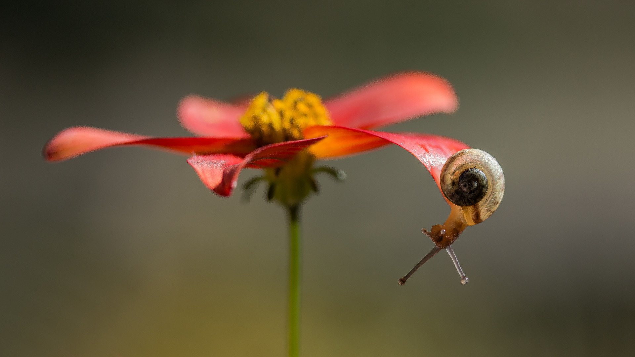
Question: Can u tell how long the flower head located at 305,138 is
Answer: 1.6 in

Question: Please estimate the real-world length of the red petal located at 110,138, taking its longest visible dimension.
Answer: 0.7 in

